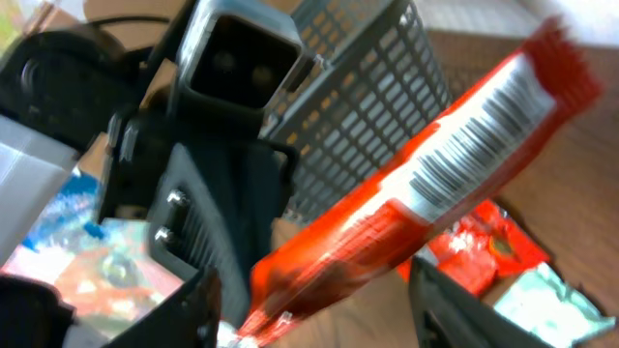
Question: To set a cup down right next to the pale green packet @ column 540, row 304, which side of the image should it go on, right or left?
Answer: right

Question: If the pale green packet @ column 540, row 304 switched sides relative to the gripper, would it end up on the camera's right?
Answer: no

